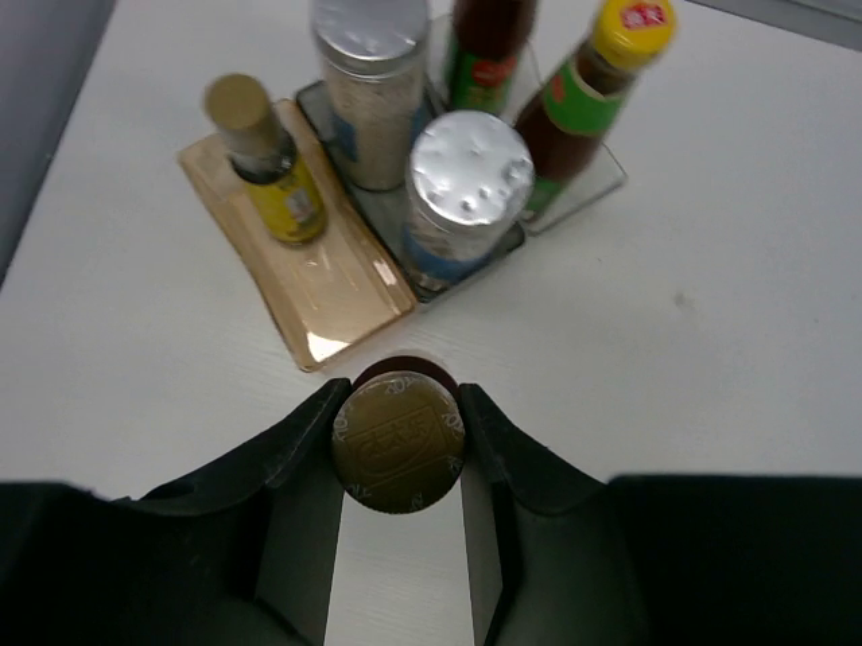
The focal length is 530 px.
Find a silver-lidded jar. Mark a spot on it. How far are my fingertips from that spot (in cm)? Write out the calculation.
Where the fingertips would meet: at (405, 391), depth ≈ 14.9 cm
Silver-lidded jar: at (372, 41), depth ≈ 25.2 cm
Ahead = object depth − fingertip depth = 25.2 − 14.9 = 10.3 cm
Right of the fingertips ≈ -2.0 cm
Down from the fingertips ≈ -15.7 cm
Distance = √(ahead² + right² + down²) = √(10.3² + (-2.0)² + (-15.7)²) = 18.9 cm
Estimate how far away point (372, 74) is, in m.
0.266
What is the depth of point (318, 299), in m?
0.373
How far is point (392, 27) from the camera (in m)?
0.255
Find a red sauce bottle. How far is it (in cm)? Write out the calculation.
Location: (492, 30)
Edges: (449, 49), (518, 58)
Span in the image = √((518 − 449)² + (58 − 49)²) = 70 px
Physical span ≈ 4.4 cm
Distance from the camera = focal length × physical span ÷ span in the image = 530 × 4.4 ÷ 70 = 33.3 cm
